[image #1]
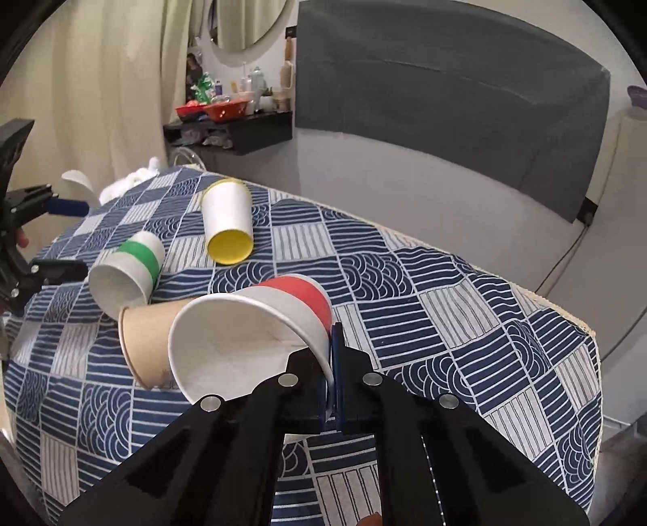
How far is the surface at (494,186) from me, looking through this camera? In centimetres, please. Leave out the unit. 63.5
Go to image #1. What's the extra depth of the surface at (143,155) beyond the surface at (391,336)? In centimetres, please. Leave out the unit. 67.7
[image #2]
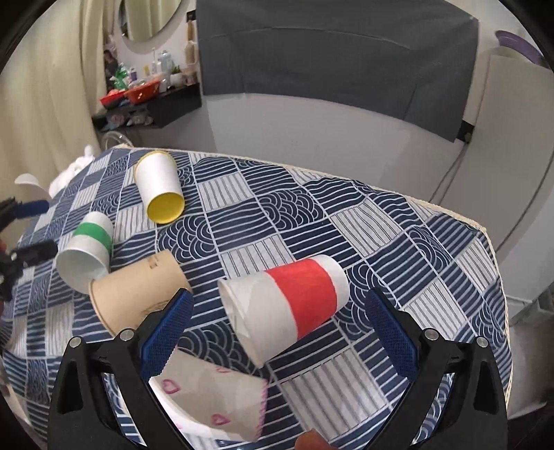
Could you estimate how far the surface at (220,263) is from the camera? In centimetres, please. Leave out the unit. 22.5
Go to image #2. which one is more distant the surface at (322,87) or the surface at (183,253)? surface at (322,87)
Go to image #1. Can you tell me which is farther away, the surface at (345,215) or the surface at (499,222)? surface at (499,222)
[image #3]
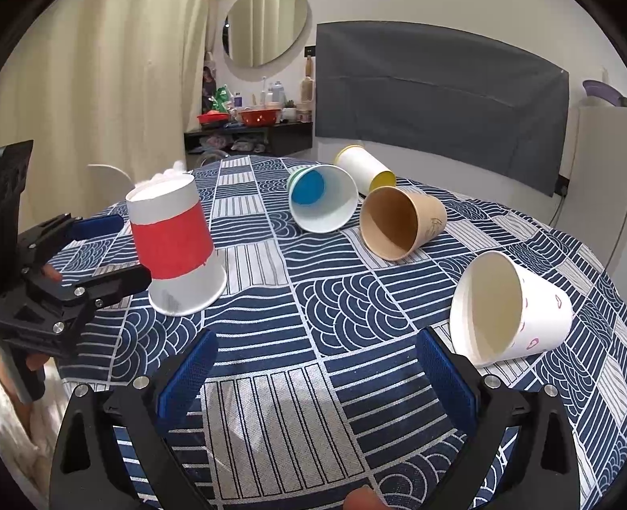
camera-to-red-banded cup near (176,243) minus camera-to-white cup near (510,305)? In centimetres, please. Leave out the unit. 3.5
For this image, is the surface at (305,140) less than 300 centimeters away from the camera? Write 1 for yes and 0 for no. 1
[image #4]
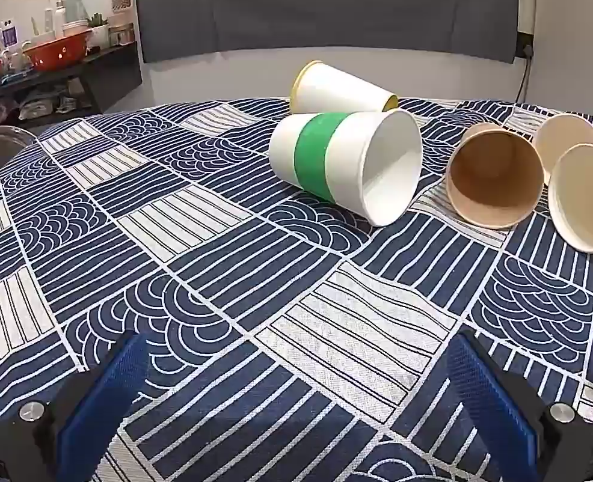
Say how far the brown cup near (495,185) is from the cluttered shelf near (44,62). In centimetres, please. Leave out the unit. 89.6
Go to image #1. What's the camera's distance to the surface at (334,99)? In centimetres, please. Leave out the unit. 77.7
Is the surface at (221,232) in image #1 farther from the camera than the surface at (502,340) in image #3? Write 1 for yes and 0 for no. 1
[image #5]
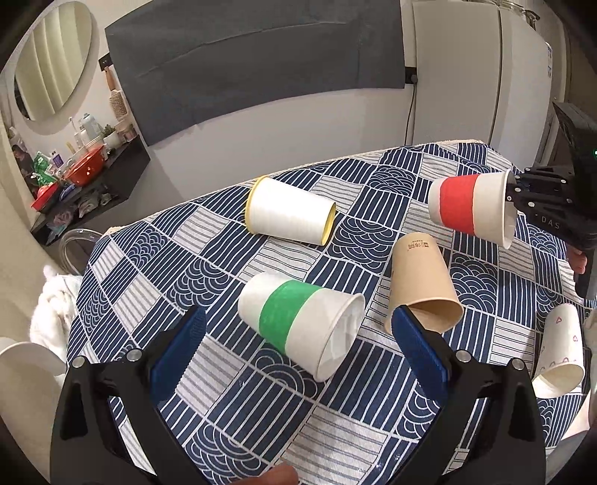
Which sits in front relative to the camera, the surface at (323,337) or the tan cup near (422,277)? surface at (323,337)
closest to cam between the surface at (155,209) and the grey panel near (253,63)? grey panel near (253,63)
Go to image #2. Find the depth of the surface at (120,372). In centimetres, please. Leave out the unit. 4.2
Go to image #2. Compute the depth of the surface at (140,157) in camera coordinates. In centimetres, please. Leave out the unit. 38.9
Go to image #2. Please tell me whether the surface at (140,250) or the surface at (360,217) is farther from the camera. surface at (360,217)
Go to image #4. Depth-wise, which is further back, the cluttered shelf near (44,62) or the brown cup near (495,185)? cluttered shelf
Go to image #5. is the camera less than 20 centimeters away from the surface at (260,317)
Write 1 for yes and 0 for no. 1
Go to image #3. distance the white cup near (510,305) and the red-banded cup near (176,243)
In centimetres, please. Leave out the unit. 21.2
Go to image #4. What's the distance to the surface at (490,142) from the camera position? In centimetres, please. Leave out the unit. 22.9
